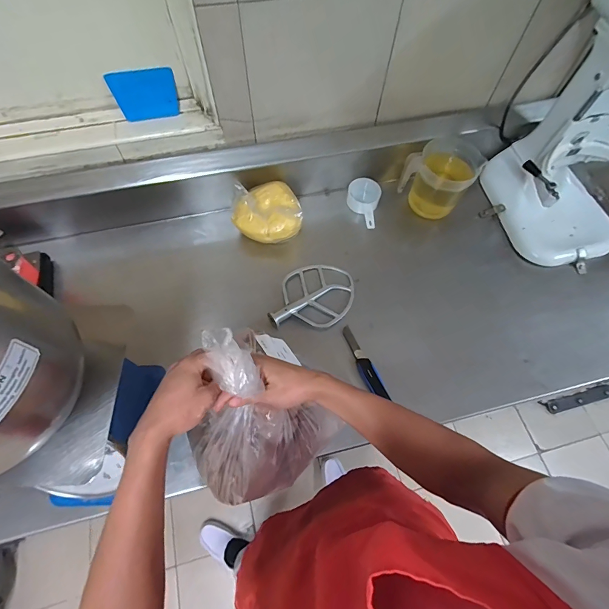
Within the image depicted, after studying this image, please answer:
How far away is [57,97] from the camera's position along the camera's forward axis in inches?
26.89

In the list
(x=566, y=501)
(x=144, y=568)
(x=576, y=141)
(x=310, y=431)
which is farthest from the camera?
(x=576, y=141)

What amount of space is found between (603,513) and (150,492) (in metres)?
0.404

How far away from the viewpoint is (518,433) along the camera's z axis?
1434 mm

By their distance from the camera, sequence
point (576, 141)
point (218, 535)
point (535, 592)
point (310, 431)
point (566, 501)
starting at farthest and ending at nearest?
point (218, 535), point (576, 141), point (310, 431), point (566, 501), point (535, 592)

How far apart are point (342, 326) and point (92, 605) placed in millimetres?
576

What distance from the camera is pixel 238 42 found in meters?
0.613

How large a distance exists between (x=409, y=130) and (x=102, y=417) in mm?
873

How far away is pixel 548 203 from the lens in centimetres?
74.4

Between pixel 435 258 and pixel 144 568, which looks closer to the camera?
pixel 144 568

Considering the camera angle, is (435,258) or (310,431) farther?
(435,258)

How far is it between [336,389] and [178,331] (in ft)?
1.628

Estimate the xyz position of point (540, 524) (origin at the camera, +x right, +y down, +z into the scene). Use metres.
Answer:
(0.187, 0.174, 0.268)

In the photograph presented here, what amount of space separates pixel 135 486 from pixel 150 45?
0.749 m

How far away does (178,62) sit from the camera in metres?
0.675

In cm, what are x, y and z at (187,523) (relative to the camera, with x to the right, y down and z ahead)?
(-44.6, 83.8, 129.5)

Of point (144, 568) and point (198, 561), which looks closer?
point (144, 568)

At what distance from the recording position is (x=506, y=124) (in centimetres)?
87.6

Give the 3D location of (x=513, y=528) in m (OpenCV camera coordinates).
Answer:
(0.180, 0.193, 0.291)

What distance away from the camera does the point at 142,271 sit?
2.631ft

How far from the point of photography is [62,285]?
81.6cm

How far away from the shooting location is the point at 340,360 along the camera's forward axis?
0.728m

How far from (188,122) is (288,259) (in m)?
0.384
